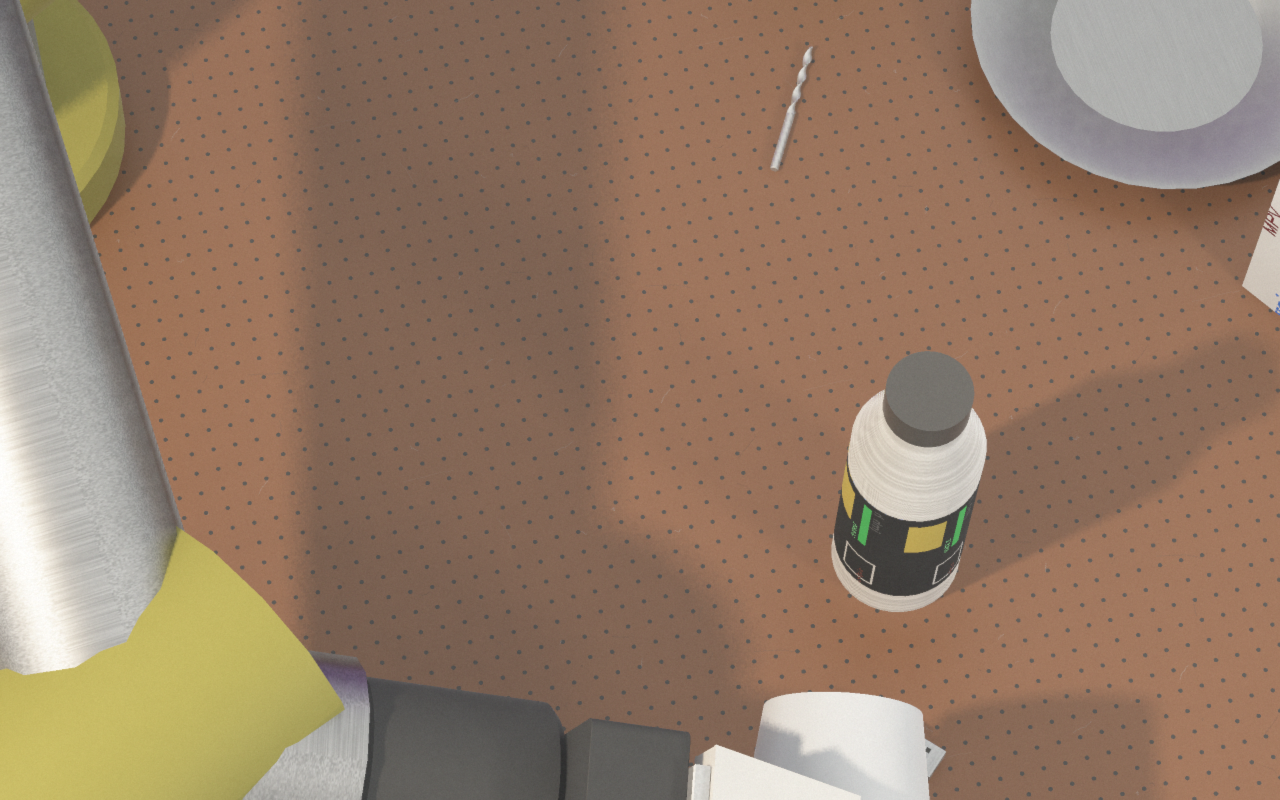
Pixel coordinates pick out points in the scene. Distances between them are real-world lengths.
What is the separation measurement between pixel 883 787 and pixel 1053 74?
1.186ft

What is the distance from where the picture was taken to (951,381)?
1376 millimetres

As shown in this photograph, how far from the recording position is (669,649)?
147.8cm

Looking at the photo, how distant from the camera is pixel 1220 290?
154.8 cm

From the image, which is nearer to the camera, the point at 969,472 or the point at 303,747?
the point at 303,747

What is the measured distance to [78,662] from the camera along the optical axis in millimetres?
1251

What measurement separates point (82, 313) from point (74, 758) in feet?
0.45

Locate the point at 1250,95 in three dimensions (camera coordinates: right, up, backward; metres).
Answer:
(0.237, 0.118, -1.580)

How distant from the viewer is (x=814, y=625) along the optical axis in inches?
58.42

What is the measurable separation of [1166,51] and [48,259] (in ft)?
1.70

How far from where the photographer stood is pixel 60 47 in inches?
60.60

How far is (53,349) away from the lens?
4.109ft

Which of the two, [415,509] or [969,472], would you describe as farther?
[415,509]

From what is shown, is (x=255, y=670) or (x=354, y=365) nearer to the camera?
(x=255, y=670)

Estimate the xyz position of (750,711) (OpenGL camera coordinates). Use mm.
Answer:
(40, -112, -1469)

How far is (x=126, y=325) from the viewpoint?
1528 millimetres

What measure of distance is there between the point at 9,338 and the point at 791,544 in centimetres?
36.0
